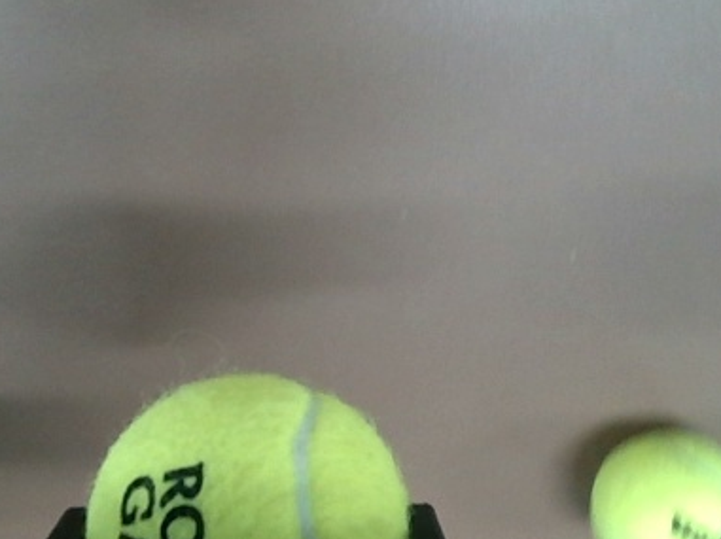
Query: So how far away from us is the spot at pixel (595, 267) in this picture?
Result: 316 mm
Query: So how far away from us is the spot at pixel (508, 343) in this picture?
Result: 330 mm
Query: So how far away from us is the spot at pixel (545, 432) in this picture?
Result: 350 mm
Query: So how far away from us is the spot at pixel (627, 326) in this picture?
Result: 327 mm
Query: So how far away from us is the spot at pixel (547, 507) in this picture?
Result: 367 mm
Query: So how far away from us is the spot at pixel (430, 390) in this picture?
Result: 339 mm
